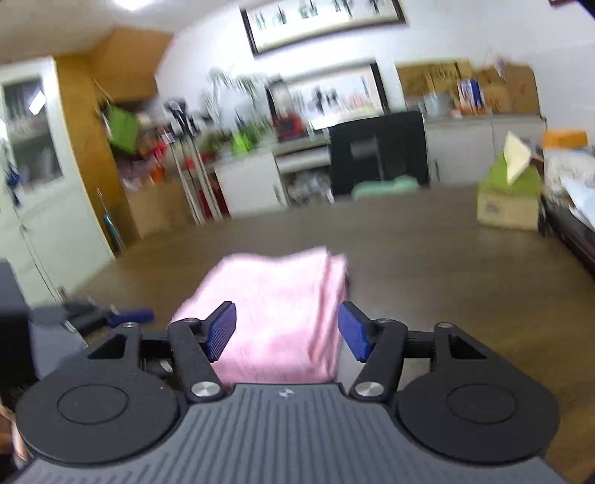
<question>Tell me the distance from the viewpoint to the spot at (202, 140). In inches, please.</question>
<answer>About 71.2 inches</answer>
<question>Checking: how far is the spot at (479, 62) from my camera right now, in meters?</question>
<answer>About 1.286 meters</answer>
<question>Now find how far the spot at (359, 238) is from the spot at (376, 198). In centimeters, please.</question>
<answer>About 16.0 centimeters</answer>
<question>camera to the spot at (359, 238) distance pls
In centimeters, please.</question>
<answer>About 37.5 centimeters</answer>
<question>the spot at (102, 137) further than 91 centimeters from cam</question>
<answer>Yes</answer>
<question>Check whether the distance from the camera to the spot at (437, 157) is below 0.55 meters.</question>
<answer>No</answer>
